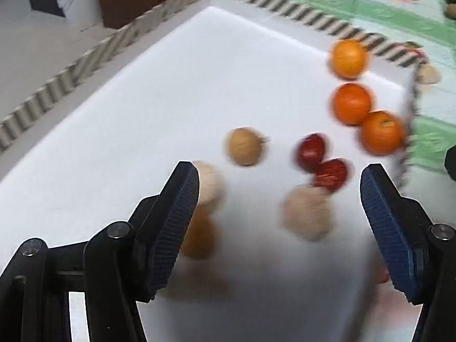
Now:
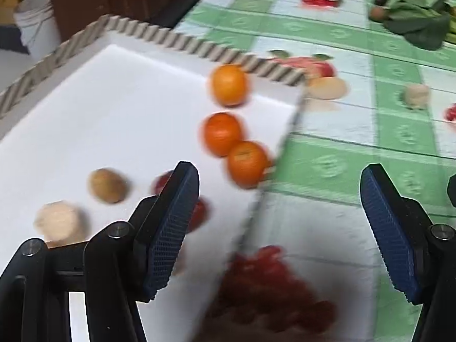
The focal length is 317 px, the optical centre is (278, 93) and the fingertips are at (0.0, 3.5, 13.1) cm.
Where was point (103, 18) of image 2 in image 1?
out of view
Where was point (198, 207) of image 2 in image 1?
[340, 171]
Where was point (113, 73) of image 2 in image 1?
[215, 35]
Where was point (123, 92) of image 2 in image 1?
[236, 54]
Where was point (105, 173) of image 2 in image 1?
[245, 133]
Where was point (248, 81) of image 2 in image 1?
[366, 58]
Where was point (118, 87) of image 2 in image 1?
[230, 49]
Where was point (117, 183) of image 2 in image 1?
[256, 145]
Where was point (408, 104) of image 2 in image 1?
out of view
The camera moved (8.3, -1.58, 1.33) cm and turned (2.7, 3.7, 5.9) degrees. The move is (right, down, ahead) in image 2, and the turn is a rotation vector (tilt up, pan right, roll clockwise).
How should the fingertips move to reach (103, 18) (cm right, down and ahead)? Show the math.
In image 1: out of view, so can't triangulate
Estimated depth ≈ 28.8 cm
Right of the camera ≈ -18.3 cm
Down from the camera ≈ -7.9 cm
Offset = (right, down, depth) − fingertips = (-18.3, -7.9, 28.8) − (0.0, 3.5, 13.1) = (-18.3, -11.4, 15.7) cm
Between the fingers? no
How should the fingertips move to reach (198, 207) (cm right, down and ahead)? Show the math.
In image 1: (340, 171)
Lens distortion: large, but it mostly cancels out here
Corrected for the turn = (340, 171) rotated by (-2.7, -3.7, -5.9) degrees = (328, 180)
Disparity in x = 328 − 198 = 130 px
Pixels from centre = 328 − 278 = 50 px
Depth = (focal length × move right − pixels from centre × move ahead) / disparity = (317 × 8.3 − 50 × 1.33) / 130 = (2631.1 − 66.5) / 130 = 2564.6 / 130 = 19.7 cm
Right of the camera ≈ -5.3 cm
Down from the camera ≈ 7.6 cm
Offset = (right, down, depth) − fingertips = (-5.3, 7.6, 19.7) − (0.0, 3.5, 13.1) = (-5.3, 4.1, 6.6) cm
Between the fingers? no
